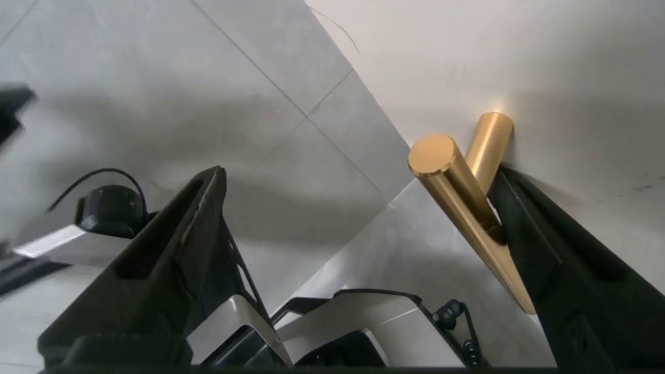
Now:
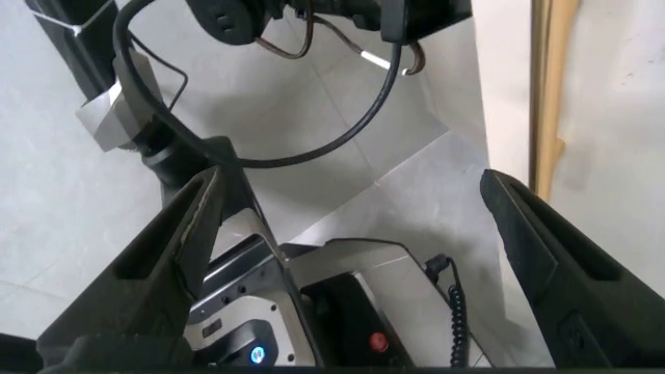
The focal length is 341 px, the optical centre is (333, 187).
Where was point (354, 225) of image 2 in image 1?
[366, 264]
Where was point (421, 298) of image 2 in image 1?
[436, 357]
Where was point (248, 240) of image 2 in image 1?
[238, 332]
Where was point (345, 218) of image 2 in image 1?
[356, 256]
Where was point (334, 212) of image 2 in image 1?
[344, 250]
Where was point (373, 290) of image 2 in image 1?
[385, 348]
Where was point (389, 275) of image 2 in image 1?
[400, 331]
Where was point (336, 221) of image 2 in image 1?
[347, 260]
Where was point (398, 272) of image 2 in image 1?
[410, 328]
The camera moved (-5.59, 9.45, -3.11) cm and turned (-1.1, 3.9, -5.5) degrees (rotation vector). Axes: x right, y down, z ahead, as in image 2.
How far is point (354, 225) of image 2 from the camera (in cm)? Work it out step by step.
Same point in image 1: (366, 264)
Lens distortion: small
Without the rotation = (366, 264) rotated by (1.1, -3.9, 5.5) degrees = (335, 259)
Disparity in y = 259 - 225 = 34 px
Pixels from centre = 259 - 187 = 72 px
Depth = (focal length * move down - pixels from centre * move ahead) / disparity = (341 * 9.45 - 72 * (-3.11)) / 34 = (3222.45 - (-223.92)) / 34 = 3446.37 / 34 = 101.4 cm
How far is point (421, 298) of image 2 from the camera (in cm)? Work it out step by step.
Same point in image 1: (436, 357)
Lens distortion: small
Without the rotation = (436, 357) rotated by (1.1, -3.9, 5.5) degrees = (394, 354)
Disparity in y = 354 - 298 = 56 px
Pixels from centre = 354 - 187 = 167 px
Depth = (focal length * move down - pixels from centre * move ahead) / disparity = (341 * 9.45 - 167 * (-3.11)) / 56 = (3222.45 - (-519.37)) / 56 = 3741.82 / 56 = 66.8 cm
